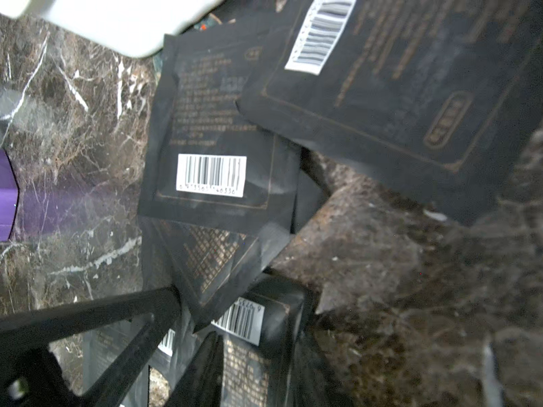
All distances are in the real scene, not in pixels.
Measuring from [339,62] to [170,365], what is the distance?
0.162 m

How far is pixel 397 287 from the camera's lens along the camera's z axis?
8.0 cm

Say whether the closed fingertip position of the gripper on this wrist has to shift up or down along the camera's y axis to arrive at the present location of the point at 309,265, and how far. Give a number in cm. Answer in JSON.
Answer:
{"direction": "up", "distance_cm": 2.9}

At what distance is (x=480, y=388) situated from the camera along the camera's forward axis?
0.070 meters

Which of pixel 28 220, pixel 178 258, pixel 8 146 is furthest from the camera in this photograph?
pixel 8 146

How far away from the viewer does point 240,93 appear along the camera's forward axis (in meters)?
0.094

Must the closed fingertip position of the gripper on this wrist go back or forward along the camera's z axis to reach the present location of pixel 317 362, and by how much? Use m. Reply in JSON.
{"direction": "back", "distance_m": 0.022}

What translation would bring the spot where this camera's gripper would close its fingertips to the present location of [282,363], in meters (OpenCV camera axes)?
(0.011, 0.010, 0.002)

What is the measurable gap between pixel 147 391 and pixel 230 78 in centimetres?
18.4

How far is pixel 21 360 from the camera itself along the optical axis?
73mm

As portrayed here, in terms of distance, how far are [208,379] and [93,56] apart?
0.783ft

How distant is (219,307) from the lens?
10.4 centimetres

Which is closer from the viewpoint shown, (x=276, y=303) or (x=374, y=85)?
(x=374, y=85)

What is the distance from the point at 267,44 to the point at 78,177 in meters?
0.208

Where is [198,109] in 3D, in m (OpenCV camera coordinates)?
(-0.033, -0.039, 0.100)

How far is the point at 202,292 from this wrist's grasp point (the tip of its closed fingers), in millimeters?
32

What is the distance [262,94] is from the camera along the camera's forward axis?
8.8cm

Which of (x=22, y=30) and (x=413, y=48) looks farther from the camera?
(x=22, y=30)

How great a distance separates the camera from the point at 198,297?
0.107m

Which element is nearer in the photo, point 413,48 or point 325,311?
point 413,48

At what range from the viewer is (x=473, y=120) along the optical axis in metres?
0.064

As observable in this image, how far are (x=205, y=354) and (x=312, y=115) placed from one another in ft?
0.268

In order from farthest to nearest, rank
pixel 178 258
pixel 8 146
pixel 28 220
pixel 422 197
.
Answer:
pixel 8 146
pixel 28 220
pixel 178 258
pixel 422 197

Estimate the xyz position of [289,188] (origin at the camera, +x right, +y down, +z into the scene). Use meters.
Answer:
(0.006, -0.005, 0.086)

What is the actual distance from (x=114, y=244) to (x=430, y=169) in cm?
19.6

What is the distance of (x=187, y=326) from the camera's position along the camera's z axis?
118 millimetres

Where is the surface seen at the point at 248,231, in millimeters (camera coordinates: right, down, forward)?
(-10, 10, 91)
